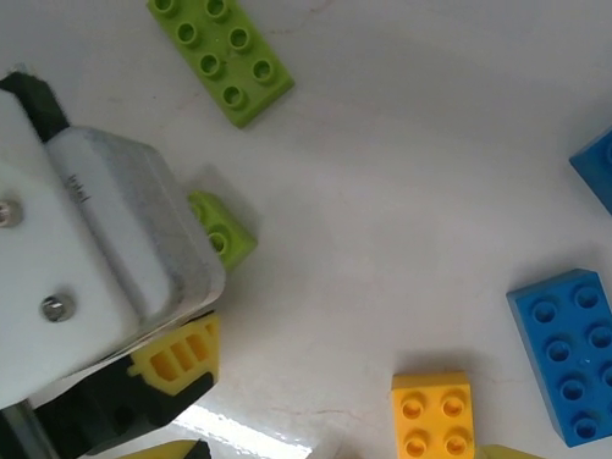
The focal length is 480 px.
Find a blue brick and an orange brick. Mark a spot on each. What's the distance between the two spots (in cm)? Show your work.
Blue brick: at (579, 357), depth: about 18.3 cm
Orange brick: at (434, 453), depth: about 19.5 cm
Difference in the image plane: about 6.7 cm
Depth difference = 19.5 - 18.3 = 1.2 cm
Distance = sqrt(difference in the image plane^2 + depth difference^2) = sqrt(6.7^2 + 1.2^2) = 6.8 cm
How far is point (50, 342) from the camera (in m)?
0.090
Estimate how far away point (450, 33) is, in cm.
19.4
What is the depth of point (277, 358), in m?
0.221
